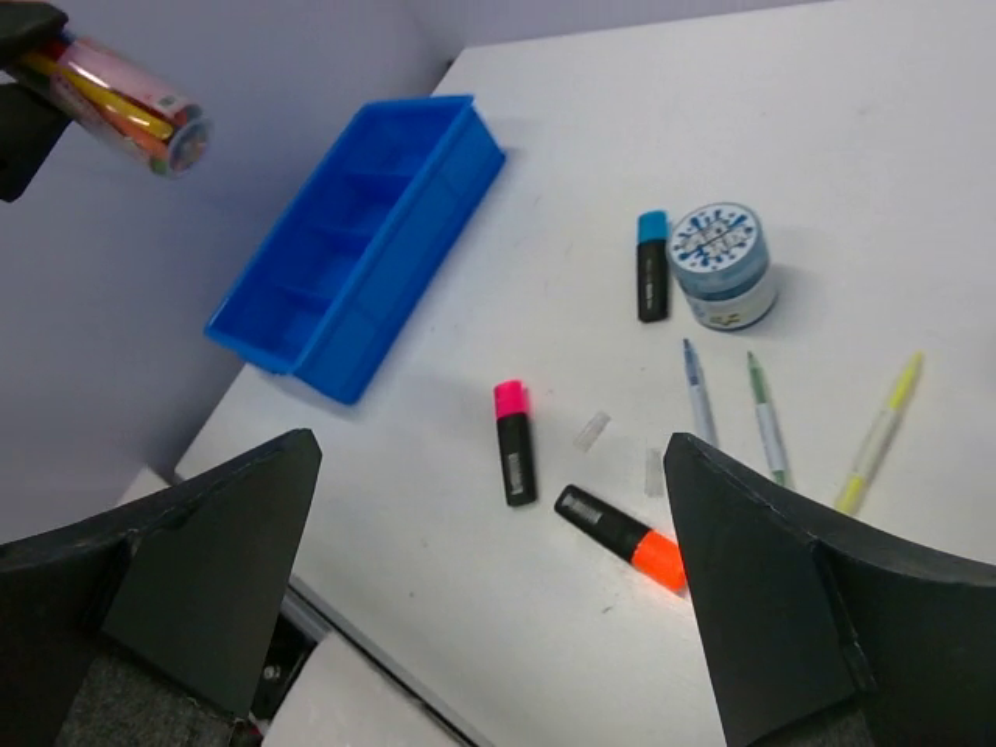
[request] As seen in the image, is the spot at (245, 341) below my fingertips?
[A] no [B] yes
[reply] A
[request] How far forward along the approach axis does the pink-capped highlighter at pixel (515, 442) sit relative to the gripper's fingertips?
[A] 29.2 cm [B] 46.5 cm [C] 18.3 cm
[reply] C
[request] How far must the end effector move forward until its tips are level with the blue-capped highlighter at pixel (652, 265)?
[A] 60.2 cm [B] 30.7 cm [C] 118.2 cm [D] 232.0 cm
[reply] B
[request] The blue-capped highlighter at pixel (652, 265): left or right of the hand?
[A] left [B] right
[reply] B
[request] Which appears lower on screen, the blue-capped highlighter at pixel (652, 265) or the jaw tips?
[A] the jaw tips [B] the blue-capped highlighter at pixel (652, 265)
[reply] A
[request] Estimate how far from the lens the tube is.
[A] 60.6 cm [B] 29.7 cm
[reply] B
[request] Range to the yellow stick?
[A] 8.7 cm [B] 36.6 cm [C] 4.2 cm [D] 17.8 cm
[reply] B
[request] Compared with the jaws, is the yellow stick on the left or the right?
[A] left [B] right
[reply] B
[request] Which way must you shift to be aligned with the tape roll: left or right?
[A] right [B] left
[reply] A
